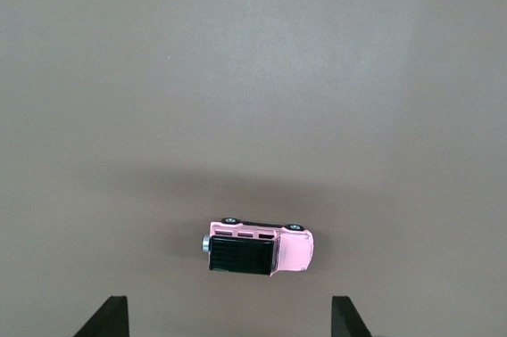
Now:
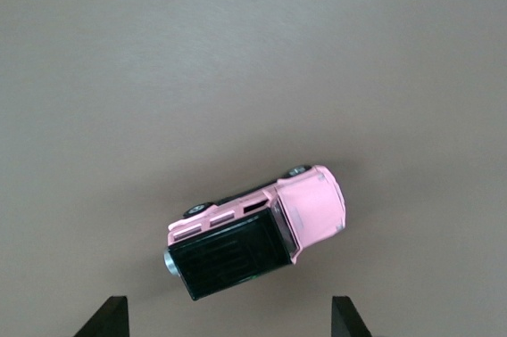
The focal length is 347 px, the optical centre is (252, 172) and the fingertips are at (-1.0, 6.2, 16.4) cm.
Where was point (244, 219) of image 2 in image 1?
[257, 241]
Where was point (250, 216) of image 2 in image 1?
[261, 240]
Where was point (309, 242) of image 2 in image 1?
[283, 268]
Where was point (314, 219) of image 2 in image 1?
[291, 258]
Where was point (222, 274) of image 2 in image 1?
[232, 263]
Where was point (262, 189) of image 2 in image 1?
[273, 228]
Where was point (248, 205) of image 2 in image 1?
[262, 234]
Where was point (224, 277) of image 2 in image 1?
[232, 265]
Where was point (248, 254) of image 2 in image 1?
[251, 259]
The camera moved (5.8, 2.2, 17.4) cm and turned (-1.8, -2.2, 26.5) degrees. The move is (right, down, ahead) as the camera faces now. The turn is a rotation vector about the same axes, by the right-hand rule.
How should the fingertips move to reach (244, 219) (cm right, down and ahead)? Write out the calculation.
Match in image 1: (257, 241)
Lens distortion: small
Corrected for the turn = (257, 241) rotated by (1.8, 2.2, -26.5) degrees = (298, 218)
Disparity in x = 298 − 244 = 54 px
Pixels from centre = 298 − 252 = 46 px
Depth = (focal length × move right − pixels from centre × move ahead) ÷ disparity = (347 × 5.8 − 46 × 17.4) ÷ 54 = (2012.6 − 800.4) ÷ 54 = 1212.2 ÷ 54 = 22.4 cm
Right of the camera = (x − centre x) × depth ÷ focal length = (244 − 252) × 22.4 ÷ 347 = -0.5 cm
Down from the camera = (y − centre y) × depth ÷ focal length = (219 − 172) × 22.4 ÷ 347 = 3.0 cm
Offset = (right, down, depth) − fingertips = (-0.5, 3.0, 22.4) − (-1.0, 6.2, 16.4) = (0.5, -3.2, 6.0) cm
Between the fingers? no
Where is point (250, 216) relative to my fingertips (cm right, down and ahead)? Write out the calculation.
Match in image 1: (261, 240)
Lens distortion: small
Corrected for the turn = (261, 240) rotated by (1.8, 2.2, -26.5) degrees = (301, 215)
Disparity in x = 301 − 250 = 51 px
Pixels from centre = 301 − 252 = 49 px
Depth = (focal length × move right − pixels from centre × move ahead) ÷ disparity = (347 × 5.8 − 49 × 17.4) ÷ 51 = (2012.6 − 852.6) ÷ 51 = 1160 ÷ 51 = 22.7 cm
Right of the camera = (x − centre x) × depth ÷ focal length = (250 − 252) × 22.7 ÷ 347 = -0.1 cm
Down from the camera = (y − centre y) × depth ÷ focal length = (216 − 172) × 22.7 ÷ 347 = 2.9 cm
Offset = (right, down, depth) − fingertips = (-0.1, 2.9, 22.7) − (-1.0, 6.2, 16.4) = (0.9, -3.3, 6.3) cm
Between the fingers? no
